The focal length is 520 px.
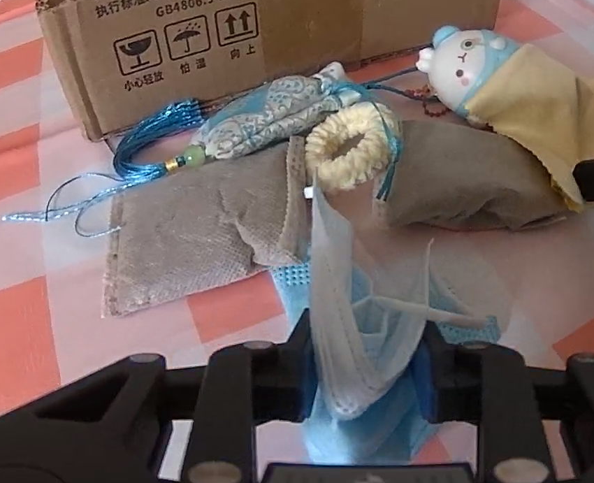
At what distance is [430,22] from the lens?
0.27 metres

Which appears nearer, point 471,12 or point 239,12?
point 239,12

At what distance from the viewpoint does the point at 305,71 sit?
26.5cm

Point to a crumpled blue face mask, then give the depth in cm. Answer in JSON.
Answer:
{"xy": [353, 344], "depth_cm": 12.1}

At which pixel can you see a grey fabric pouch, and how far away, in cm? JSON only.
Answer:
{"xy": [207, 238], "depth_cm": 18.7}

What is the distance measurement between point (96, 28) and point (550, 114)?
20.6cm

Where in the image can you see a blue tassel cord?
(128, 152)

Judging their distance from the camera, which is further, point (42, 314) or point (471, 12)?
point (471, 12)

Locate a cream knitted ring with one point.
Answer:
(349,147)

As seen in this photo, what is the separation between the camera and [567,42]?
0.29 metres

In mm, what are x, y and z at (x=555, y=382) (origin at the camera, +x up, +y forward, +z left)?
(-28, 88, -48)

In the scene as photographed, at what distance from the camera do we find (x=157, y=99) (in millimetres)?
243

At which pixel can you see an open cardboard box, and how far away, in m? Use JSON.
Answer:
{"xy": [275, 8], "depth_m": 0.230}

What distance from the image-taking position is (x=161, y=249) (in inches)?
7.52

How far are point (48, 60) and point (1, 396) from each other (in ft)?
0.77

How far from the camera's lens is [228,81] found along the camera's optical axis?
25.1 centimetres

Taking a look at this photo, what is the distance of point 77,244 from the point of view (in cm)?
21.1

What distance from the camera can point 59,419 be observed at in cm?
7.3

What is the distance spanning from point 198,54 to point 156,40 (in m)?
0.02

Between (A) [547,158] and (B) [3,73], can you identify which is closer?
(A) [547,158]

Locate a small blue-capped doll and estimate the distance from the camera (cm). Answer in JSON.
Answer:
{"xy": [464, 64], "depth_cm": 22.1}

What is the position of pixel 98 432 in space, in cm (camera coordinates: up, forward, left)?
(-2.9, 7.1, 3.1)

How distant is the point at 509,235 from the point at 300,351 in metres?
0.13
